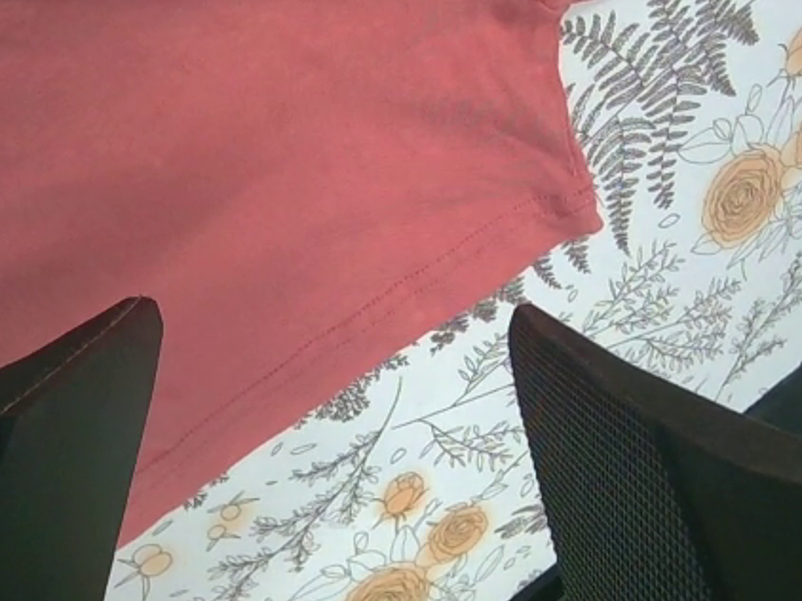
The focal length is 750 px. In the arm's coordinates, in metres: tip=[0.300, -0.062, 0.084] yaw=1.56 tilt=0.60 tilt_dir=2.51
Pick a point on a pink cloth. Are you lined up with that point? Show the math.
Pink cloth: at (194, 35)
Spot straight below the gripper: (237, 199)
Offset right in the picture ≈ -0.009 m
Offset up in the picture ≈ 0.046 m
Picture right, in the arm's axes = (cos(yaw), sin(yaw)) = (cos(1.56), sin(1.56)) = (0.011, 1.000)
Picture up, in the arm's axes = (-sin(yaw), cos(yaw)) = (-1.000, 0.011)
Move = offset right × picture right + offset up × picture up = -0.009 × (0.011, 1.000) + 0.046 × (-1.000, 0.011) = (-0.046, -0.008) m
Goal = tip + move = (0.300, -0.062) + (-0.046, -0.008) = (0.254, -0.070) m
Distance to move = √((-0.046)² + (-0.008)²) = 0.047 m
Lined up (within 0.02 m)? 0.047 ≥ 0.02, so no
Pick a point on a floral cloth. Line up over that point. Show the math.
Floral cloth: at (764, 88)
Spot straight below the gripper: (237, 199)
Offset right in the picture ≈ 0.196 m
Offset up in the picture ≈ 0.018 m
Picture right, in the arm's axes = (cos(yaw), sin(yaw)) = (cos(1.56), sin(1.56)) = (0.011, 1.000)
Picture up, in the arm's axes = (-sin(yaw), cos(yaw)) = (-1.000, 0.011)
Move = offset right × picture right + offset up × picture up = 0.196 × (0.011, 1.000) + 0.018 × (-1.000, 0.011) = (-0.016, 0.196) m
Goal = tip + move = (0.300, -0.062) + (-0.016, 0.196) = (0.284, 0.134) m
Distance to move = √((-0.016)² + 0.196²) = 0.197 m
Lined up already (within 0.02 m)? 0.197 ≥ 0.02, so no
